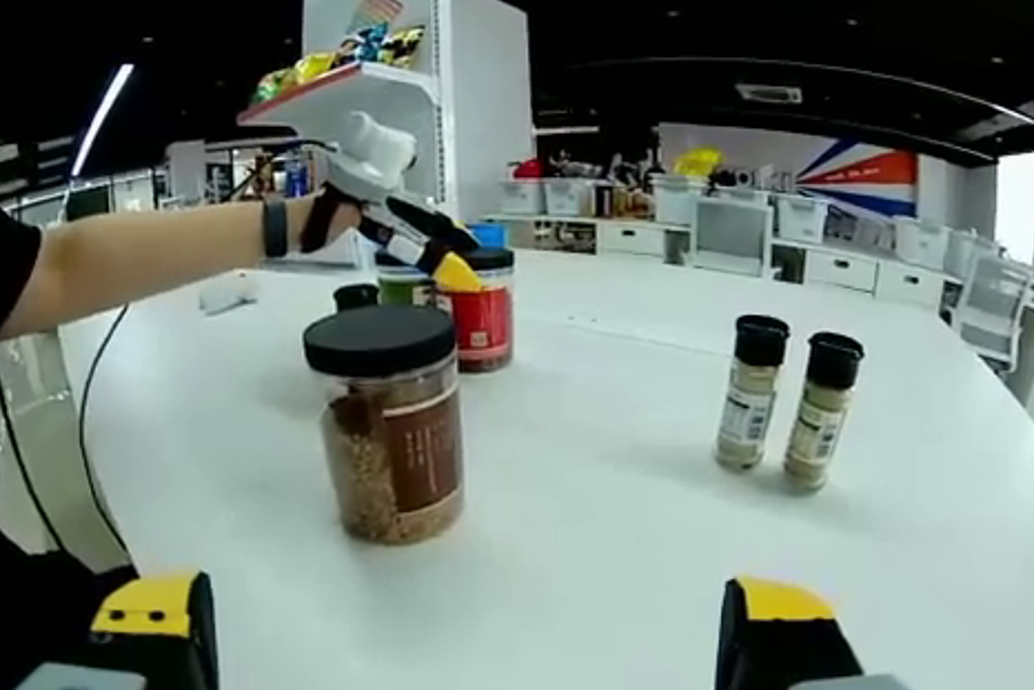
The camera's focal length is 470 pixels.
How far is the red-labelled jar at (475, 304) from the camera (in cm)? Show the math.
Real span ≈ 12.4 cm
Opposite edges: (475, 251), (475, 371)
Span in pixels = 371 - 251 = 120 px
Depth = focal length × real span / span in pixels = 470 × 12.4 / 120 = 48.6 cm
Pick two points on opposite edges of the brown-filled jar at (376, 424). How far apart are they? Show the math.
Real span ≈ 7.4 cm
Opposite edges: (323, 428), (458, 420)
Span in pixels = √((458 - 323)² + (428 - 420)²) = 135 px
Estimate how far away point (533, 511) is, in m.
0.282
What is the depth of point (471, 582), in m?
0.228
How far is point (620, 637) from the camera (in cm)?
18.5
